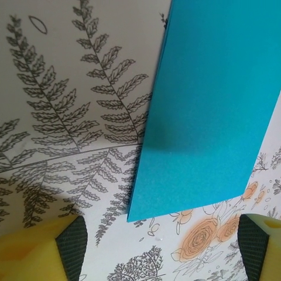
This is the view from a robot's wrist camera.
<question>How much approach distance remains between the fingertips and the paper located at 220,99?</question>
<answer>About 0.045 m.</answer>
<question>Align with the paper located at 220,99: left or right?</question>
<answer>Right.</answer>
